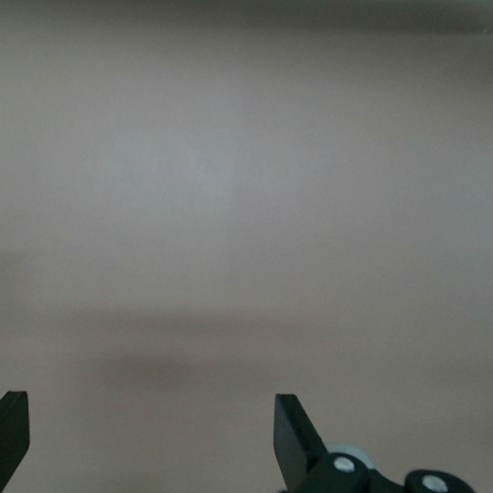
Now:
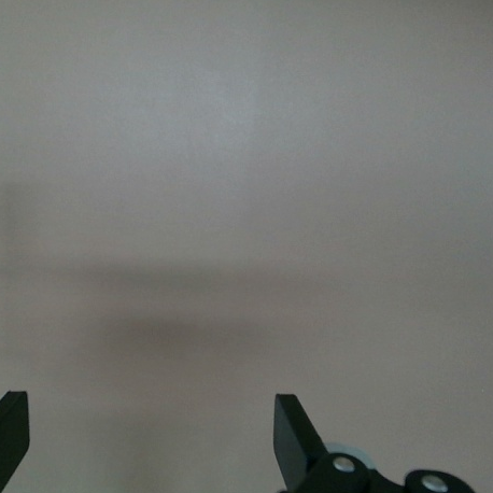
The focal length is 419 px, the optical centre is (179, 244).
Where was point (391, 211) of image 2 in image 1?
[362, 272]
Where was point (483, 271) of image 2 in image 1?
[453, 327]
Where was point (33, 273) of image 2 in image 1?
[25, 337]
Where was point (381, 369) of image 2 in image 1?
[364, 425]
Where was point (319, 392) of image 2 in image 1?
hidden
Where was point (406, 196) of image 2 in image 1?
[375, 258]
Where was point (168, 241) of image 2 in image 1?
[154, 304]
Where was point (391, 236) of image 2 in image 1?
[364, 295]
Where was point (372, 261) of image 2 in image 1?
[348, 319]
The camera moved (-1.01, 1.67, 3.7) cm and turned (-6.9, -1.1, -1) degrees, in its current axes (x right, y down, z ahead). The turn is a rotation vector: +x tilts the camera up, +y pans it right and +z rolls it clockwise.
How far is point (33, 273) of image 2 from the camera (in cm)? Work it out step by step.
Same point in image 1: (25, 337)
Lens distortion: small
With the camera's turn undone = (25, 337) rotated by (6.9, 1.1, 1) degrees = (36, 282)
Parallax in y = 282 - 273 = 9 px, too small to triangulate
Depth by eye ~ 58.7 cm
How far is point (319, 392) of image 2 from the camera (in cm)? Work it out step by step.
Same point in image 1: hidden, so can't triangulate
Depth by eye ~ 60.0 cm
